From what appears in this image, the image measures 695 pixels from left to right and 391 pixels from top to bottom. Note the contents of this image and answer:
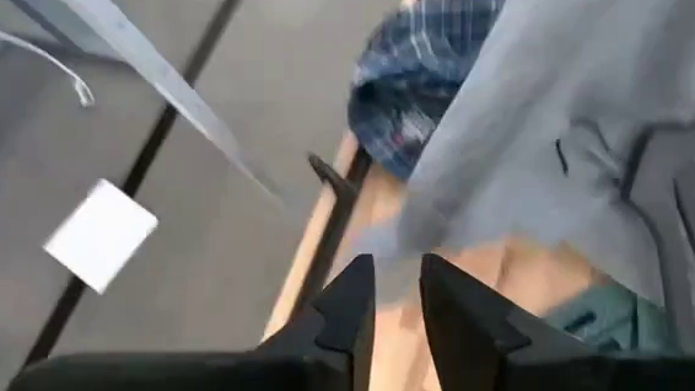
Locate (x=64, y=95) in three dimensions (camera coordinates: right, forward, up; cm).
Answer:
(-117.6, 170.4, 41.5)

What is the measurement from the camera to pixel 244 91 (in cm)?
155.5

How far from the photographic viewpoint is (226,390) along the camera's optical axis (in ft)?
0.115

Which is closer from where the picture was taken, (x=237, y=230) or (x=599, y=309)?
(x=599, y=309)

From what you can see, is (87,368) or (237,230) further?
(237,230)

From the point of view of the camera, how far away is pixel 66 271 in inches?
55.13

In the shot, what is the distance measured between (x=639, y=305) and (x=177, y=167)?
1.448 m

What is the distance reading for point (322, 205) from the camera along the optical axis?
1.618 ft

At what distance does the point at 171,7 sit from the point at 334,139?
3.370 feet

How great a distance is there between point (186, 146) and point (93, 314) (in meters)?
0.644

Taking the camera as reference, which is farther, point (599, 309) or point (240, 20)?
point (240, 20)

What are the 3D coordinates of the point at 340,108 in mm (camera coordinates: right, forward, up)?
(-23, 1461, 314)

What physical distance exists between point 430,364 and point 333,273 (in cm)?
14.9

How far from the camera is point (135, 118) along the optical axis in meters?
1.594

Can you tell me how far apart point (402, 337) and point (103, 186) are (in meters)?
1.449

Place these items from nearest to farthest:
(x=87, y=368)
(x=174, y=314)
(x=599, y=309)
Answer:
(x=87, y=368), (x=599, y=309), (x=174, y=314)

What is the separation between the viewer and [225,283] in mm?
1296

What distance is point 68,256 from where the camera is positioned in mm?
1418

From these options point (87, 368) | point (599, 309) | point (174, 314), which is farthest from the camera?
point (174, 314)

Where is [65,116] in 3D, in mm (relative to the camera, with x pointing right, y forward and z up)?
(-1143, 1661, 320)

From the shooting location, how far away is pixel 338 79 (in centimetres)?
150.8

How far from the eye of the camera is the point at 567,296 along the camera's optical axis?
405 mm

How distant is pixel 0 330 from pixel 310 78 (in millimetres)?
1366
